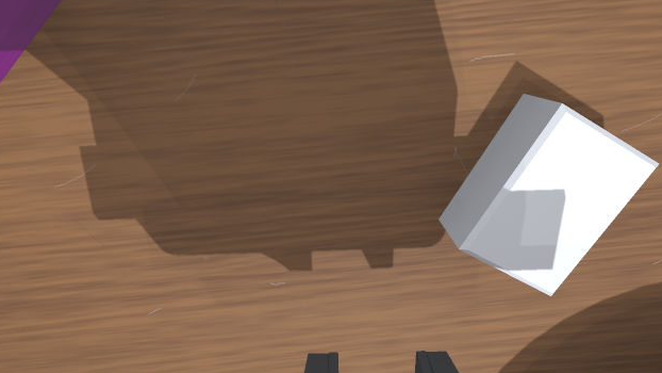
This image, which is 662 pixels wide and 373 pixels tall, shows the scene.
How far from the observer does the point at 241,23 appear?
0.106 meters

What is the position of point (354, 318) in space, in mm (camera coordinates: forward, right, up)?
(137, 8, -44)

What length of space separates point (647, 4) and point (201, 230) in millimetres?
137

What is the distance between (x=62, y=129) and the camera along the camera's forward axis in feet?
0.374

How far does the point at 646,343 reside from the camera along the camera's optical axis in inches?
5.64

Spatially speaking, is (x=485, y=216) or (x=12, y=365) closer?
(x=485, y=216)

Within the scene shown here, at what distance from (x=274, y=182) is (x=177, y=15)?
0.166ft

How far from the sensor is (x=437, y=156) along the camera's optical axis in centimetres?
11.9

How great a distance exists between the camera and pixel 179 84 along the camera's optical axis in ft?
0.364

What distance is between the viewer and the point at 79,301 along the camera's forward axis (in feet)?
0.433

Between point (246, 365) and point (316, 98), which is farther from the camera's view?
point (246, 365)

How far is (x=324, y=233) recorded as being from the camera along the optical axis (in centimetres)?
12.6

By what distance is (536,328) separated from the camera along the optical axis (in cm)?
14.0

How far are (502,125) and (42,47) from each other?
0.124 meters

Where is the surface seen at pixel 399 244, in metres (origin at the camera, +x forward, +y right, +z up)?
(0.128, 0.021, -0.018)

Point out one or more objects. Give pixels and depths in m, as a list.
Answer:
- block [544,193]: 0.100 m

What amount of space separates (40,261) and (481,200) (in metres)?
0.131

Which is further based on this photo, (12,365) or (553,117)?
(12,365)
